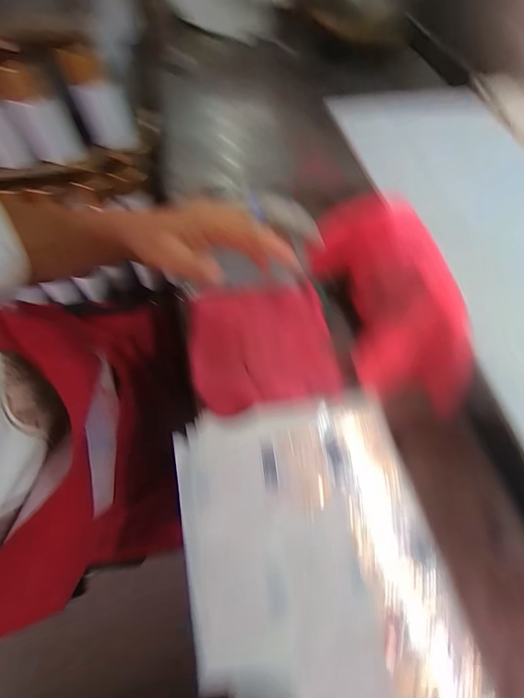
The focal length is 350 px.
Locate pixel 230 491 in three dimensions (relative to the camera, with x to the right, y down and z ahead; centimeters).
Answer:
(-3.2, 14.5, 35.9)

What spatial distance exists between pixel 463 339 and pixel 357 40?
1.001 metres

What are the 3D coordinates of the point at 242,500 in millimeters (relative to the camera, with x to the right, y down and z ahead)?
(-19, 153, 357)

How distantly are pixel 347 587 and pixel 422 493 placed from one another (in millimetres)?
119

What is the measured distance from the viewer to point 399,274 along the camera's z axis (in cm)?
35.9

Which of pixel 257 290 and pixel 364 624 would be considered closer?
pixel 364 624

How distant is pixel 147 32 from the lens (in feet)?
3.300

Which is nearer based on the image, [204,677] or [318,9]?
[204,677]

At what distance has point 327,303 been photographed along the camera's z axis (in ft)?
1.542

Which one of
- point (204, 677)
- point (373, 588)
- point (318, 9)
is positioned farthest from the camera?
point (318, 9)

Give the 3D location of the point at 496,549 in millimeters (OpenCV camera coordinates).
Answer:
(229, 196, 342)

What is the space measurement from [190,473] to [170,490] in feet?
0.540

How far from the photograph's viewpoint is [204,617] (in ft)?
1.011

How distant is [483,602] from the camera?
32.1 centimetres

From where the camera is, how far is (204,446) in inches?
14.46

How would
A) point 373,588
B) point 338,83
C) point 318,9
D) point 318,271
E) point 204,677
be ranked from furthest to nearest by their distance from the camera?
1. point 338,83
2. point 318,9
3. point 318,271
4. point 373,588
5. point 204,677

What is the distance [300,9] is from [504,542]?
1279mm

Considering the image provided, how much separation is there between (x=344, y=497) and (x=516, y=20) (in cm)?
99.3

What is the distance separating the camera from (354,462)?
15.02 inches

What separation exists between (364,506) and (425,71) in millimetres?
1105

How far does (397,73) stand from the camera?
37.33 inches

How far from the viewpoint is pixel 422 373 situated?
346mm

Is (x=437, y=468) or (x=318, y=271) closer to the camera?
(x=437, y=468)
